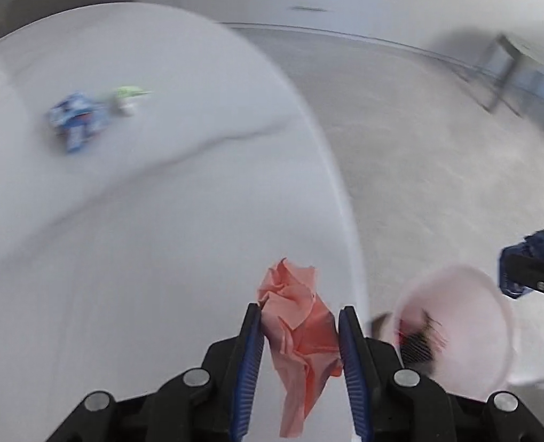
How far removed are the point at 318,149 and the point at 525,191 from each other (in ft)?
4.907

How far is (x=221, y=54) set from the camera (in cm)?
39.5

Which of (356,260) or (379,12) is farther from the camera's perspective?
(379,12)

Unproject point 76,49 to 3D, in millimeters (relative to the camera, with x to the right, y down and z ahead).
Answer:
(-336, -293, 430)

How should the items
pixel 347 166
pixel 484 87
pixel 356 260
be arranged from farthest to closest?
pixel 484 87 > pixel 347 166 > pixel 356 260

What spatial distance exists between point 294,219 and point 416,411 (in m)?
0.220

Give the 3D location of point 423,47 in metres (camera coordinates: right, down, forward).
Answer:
(0.914, -1.100, 1.689)

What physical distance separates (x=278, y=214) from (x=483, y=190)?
133.2 cm

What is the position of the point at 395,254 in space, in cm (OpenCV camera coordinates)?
(42.5, 11.4, 107.3)

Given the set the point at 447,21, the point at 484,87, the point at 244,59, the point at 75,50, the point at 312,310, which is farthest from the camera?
the point at 484,87

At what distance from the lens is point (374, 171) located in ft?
4.099

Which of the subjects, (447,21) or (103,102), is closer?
(103,102)

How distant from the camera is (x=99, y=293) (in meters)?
0.240

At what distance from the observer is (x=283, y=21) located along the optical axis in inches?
67.46

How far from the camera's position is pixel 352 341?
94mm

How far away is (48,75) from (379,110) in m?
1.383

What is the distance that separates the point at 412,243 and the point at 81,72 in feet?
3.590

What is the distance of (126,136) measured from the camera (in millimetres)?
322

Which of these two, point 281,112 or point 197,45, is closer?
point 281,112

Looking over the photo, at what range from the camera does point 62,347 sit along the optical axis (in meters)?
0.215

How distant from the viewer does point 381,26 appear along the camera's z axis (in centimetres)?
163.0

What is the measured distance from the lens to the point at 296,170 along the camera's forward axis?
300mm

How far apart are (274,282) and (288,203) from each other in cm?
16.3
